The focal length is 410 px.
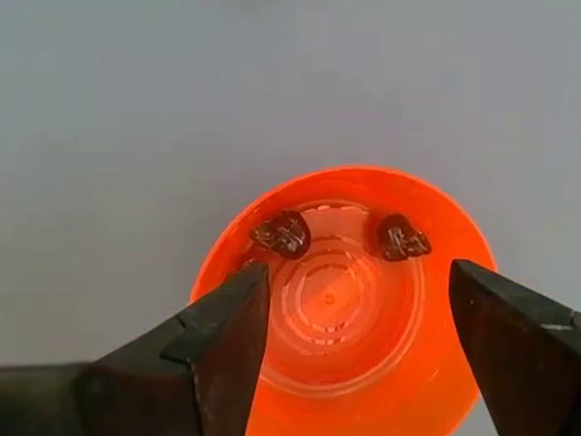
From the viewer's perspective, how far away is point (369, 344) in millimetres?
190

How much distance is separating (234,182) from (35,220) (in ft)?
0.257

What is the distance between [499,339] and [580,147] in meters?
0.173

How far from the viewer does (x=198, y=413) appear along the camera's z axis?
0.061 m

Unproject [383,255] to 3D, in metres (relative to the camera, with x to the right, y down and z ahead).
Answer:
(0.041, 0.016, 0.177)

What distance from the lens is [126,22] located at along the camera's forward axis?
6.55 inches

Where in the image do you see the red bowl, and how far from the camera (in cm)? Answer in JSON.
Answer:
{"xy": [340, 293], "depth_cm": 18.6}

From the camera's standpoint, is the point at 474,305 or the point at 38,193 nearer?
the point at 474,305

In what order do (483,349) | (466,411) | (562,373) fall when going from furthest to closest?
1. (466,411)
2. (483,349)
3. (562,373)

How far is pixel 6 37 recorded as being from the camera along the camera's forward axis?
6.34 inches

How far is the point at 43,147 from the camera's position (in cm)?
16.6

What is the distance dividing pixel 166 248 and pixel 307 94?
0.089 m

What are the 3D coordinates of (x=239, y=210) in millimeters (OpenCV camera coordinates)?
(-22, -3, 179)

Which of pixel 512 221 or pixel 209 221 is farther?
pixel 512 221

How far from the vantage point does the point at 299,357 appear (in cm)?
18.5

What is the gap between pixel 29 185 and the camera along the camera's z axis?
0.166 meters

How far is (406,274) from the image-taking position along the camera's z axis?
0.189m

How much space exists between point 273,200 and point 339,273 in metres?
0.059
